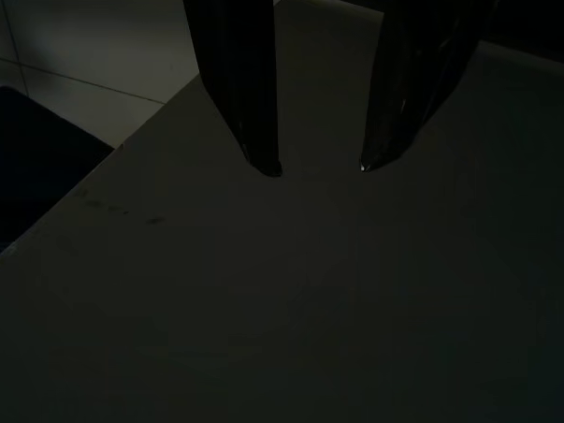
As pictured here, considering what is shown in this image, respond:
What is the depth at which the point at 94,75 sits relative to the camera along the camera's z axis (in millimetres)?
808

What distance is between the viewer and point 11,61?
0.826 metres

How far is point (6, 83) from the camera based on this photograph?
0.844 meters

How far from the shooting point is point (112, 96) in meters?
0.820

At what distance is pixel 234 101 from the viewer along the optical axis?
7.7 centimetres

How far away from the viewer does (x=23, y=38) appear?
80.5 centimetres

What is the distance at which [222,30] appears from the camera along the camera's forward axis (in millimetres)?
66
